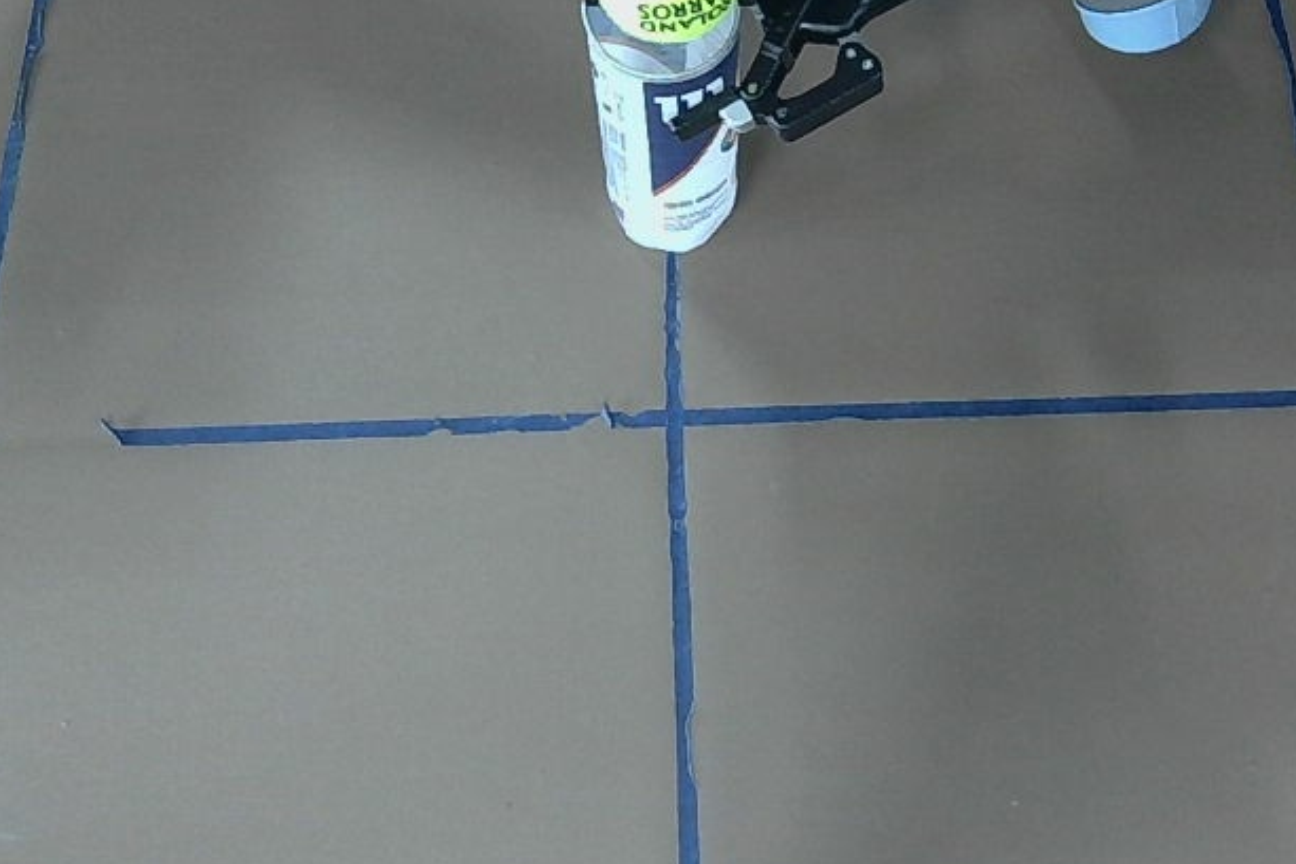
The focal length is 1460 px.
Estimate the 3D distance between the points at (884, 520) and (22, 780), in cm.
46.7
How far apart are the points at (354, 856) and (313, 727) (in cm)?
6.8
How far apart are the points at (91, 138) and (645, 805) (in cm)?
51.6
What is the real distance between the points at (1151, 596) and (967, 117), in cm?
31.2
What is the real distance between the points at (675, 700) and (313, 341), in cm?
29.2
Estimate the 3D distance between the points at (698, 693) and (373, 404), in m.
0.247
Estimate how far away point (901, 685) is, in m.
0.781
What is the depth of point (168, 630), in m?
0.777
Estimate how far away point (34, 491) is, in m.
0.805
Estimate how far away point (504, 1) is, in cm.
94.3
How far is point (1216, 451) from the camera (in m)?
0.844
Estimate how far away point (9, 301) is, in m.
0.847
